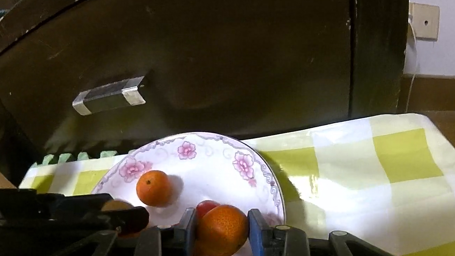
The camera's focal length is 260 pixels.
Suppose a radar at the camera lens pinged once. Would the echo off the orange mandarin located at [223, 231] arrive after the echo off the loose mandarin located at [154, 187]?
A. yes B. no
B

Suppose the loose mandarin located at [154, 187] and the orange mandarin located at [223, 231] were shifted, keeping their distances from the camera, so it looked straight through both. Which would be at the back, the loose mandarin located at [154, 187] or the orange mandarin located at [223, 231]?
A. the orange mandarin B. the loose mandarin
B

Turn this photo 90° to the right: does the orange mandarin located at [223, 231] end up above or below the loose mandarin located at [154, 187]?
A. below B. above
A

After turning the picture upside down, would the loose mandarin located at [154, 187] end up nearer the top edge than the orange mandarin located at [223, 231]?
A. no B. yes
A

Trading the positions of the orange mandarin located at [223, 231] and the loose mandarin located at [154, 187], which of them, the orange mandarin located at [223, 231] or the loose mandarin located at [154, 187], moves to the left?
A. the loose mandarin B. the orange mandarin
B

